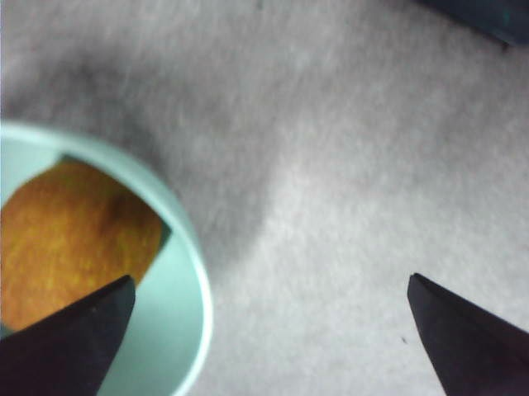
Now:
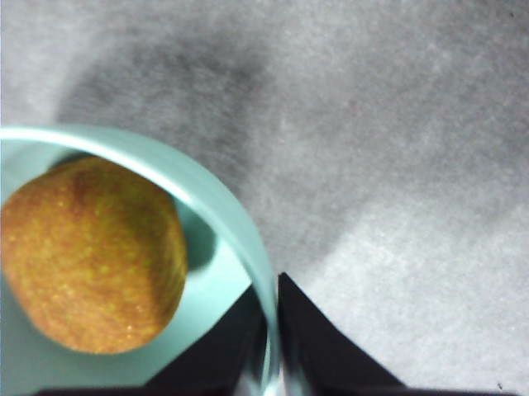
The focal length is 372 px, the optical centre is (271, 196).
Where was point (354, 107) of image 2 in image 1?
[238, 102]
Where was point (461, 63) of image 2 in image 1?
[317, 62]
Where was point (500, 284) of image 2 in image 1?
[384, 245]
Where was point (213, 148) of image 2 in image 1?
[121, 148]
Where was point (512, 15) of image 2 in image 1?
[348, 21]
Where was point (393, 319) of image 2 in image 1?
[303, 290]
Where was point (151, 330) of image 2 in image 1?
hidden
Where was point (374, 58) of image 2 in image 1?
[249, 61]
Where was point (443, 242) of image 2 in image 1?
[331, 213]
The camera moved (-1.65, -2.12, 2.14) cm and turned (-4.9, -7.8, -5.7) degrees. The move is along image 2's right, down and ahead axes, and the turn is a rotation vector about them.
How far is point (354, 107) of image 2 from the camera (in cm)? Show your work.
In image 1: (238, 102)
Lens distortion: small
Corrected for the turn = (238, 102) rotated by (4.9, 7.8, 5.7) degrees = (300, 67)
Parallax in x = 300 - 354 = -54 px
Pixels from centre = 300 - 271 = 29 px
Depth = (focal length × move right - pixels from centre × move ahead) / parallax = (372 × (-1.65) - 29 × 2.14) / (-54) = (-613.8 - 62.06) / (-54) = -675.86 / (-54) = 12.5 cm
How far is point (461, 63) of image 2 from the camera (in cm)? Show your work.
In image 1: (317, 62)
Lens distortion: small
Corrected for the turn = (317, 62) rotated by (4.9, 7.8, 5.7) degrees = (388, 28)
Parallax in x = 388 - 461 = -73 px
Pixels from centre = 388 - 271 = 117 px
Depth = (focal length × move right - pixels from centre × move ahead) / parallax = (372 × (-1.65) - 117 × 2.14) / (-73) = (-613.8 - 250.38) / (-73) = -864.18 / (-73) = 11.8 cm
